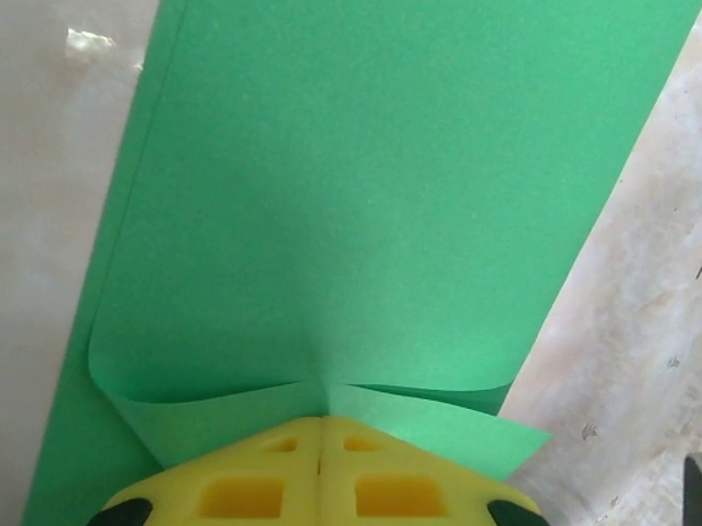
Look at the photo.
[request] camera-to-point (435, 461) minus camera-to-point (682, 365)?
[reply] -13.9 centimeters.
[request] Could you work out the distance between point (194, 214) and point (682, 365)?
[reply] 21.6 centimeters.
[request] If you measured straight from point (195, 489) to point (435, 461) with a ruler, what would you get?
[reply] 3.2 centimeters.
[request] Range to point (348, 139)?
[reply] 7.1 centimeters.
